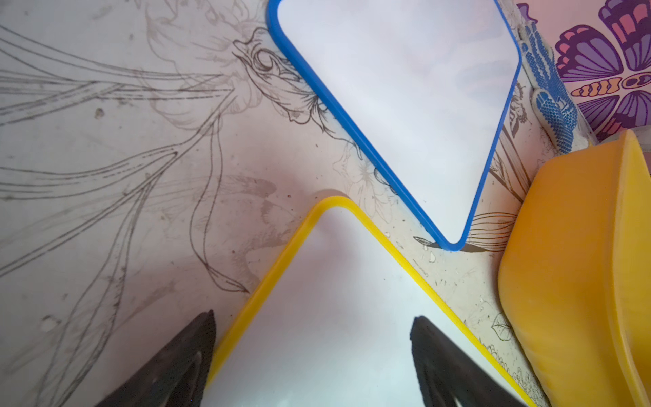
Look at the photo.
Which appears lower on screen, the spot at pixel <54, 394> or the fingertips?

In the shot, the spot at pixel <54, 394> appears lower than the fingertips.

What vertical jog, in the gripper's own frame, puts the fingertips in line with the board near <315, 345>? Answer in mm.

The gripper should go 27 mm down.

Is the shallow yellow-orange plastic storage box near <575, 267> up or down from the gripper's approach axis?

Go down.

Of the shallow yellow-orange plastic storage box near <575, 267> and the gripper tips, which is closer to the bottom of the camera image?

The gripper tips are closer to the bottom edge than the shallow yellow-orange plastic storage box near <575, 267>.

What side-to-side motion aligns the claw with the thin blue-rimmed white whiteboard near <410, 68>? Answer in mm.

Around 76 mm right.

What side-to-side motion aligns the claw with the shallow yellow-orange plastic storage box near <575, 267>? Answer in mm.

Around 181 mm right.

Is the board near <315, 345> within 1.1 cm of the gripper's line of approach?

no

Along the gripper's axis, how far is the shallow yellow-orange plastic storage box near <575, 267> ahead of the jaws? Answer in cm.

Roughly 5.8 cm ahead of the tips.

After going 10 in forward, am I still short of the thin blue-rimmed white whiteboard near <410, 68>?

no

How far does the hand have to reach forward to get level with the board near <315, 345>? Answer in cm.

Looks like 1.0 cm.

